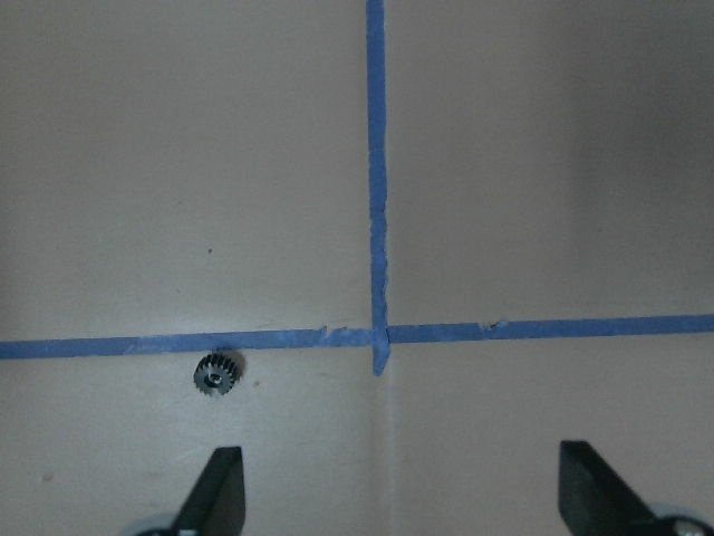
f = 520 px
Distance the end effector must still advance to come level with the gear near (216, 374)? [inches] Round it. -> Approx. 7 in
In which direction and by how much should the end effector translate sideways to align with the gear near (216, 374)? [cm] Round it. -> Left 11 cm
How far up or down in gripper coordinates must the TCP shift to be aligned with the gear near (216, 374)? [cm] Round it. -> Down 3 cm
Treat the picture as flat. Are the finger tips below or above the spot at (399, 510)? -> Above
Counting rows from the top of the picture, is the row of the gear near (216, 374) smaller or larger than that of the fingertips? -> Smaller
